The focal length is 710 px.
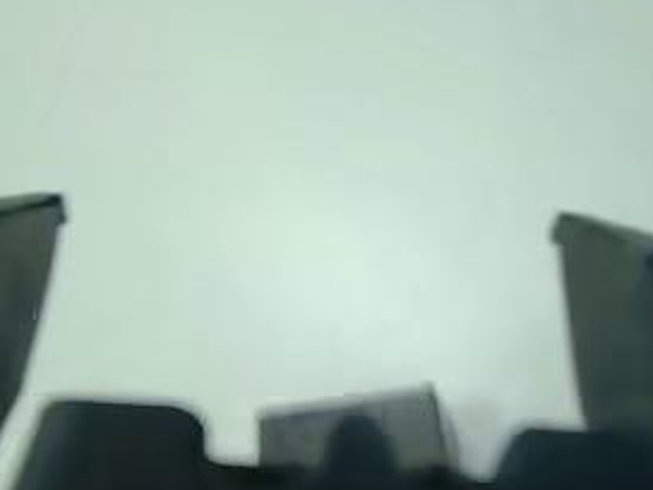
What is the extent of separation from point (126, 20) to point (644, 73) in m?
0.246

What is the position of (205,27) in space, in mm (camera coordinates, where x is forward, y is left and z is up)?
(348, 59, 105)

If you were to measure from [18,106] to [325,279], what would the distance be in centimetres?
20.0

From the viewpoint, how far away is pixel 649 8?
11.08 inches

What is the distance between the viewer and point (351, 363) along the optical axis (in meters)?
0.243

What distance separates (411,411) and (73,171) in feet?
0.677

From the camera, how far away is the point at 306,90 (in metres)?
0.311

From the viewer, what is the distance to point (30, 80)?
36.5cm

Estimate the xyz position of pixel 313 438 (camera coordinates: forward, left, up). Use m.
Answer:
(0.199, 0.004, -0.055)

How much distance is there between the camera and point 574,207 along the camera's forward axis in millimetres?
249

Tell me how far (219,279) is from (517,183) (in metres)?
0.117

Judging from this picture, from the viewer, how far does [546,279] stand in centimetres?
23.9

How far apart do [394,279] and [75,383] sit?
12.9 cm

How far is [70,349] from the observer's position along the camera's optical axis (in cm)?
27.8

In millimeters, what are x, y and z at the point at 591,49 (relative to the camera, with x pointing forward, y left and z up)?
(279, -102, 75)

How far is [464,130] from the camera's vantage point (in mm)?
277

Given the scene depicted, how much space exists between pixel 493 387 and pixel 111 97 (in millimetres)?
227

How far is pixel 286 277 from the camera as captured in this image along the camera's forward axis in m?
0.267

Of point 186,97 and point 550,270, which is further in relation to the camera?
point 186,97
